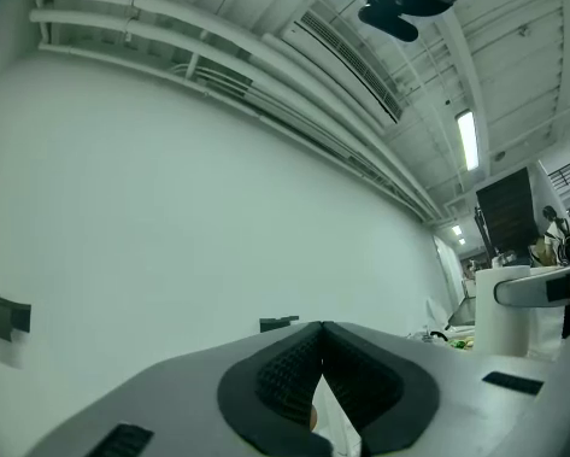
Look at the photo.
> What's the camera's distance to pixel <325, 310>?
Roughly 1.19 m
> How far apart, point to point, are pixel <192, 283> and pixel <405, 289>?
Roughly 2.37 m
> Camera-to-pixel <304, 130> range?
Roughly 1.80 m
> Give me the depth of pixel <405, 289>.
Roughly 1.97 m
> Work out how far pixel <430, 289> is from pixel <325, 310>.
Roughly 2.76 m
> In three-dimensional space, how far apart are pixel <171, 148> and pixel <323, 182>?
Roughly 1.34 m
